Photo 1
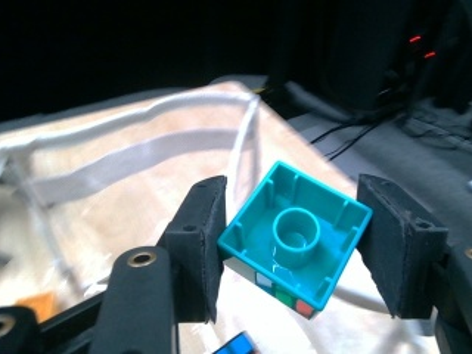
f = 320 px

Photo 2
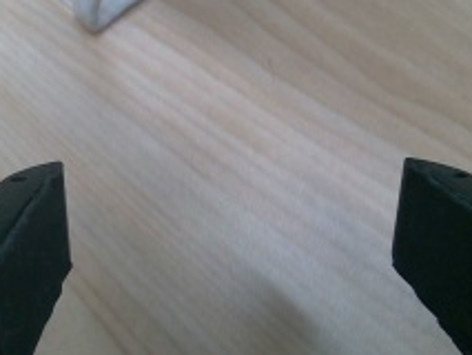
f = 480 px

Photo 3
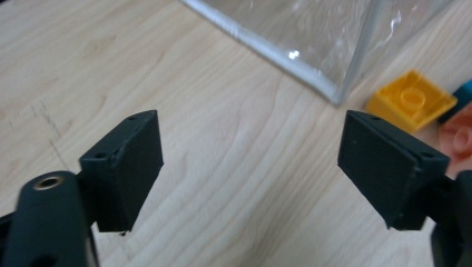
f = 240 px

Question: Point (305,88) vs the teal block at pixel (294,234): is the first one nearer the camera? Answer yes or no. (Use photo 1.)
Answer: No

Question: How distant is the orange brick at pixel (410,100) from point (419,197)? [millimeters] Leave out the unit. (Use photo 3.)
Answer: 110

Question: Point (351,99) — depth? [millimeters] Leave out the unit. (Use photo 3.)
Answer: 175

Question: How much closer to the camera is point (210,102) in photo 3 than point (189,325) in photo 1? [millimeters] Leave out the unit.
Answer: 152

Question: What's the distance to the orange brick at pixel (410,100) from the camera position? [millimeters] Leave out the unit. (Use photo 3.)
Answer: 148

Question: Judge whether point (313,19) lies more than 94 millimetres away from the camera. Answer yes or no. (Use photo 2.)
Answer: Yes

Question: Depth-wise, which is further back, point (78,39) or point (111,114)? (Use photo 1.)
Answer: point (78,39)

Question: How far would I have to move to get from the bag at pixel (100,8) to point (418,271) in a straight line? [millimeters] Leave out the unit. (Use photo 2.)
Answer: 119

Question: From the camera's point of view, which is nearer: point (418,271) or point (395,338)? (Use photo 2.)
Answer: point (418,271)

